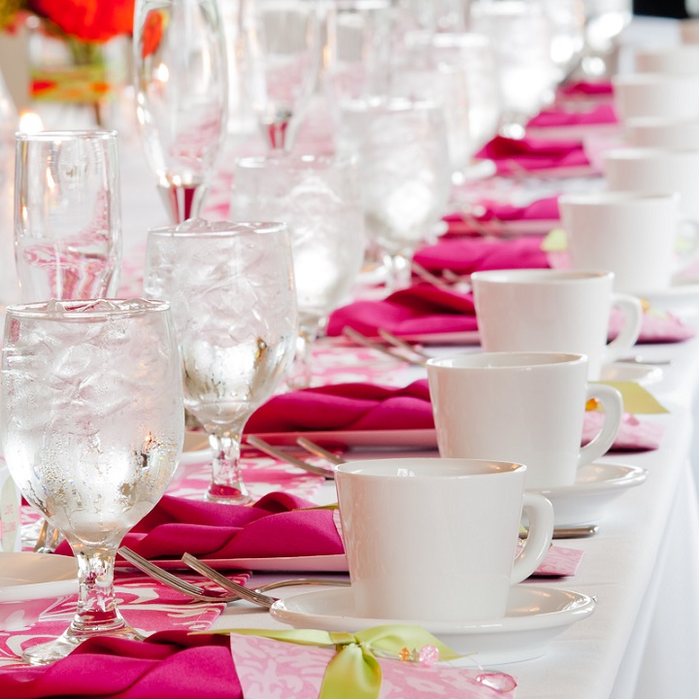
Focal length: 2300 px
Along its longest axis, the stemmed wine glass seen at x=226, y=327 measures 0.158 metres.
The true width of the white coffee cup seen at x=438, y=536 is 0.096 metres.
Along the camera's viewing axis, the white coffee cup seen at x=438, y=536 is 1.053 metres out.
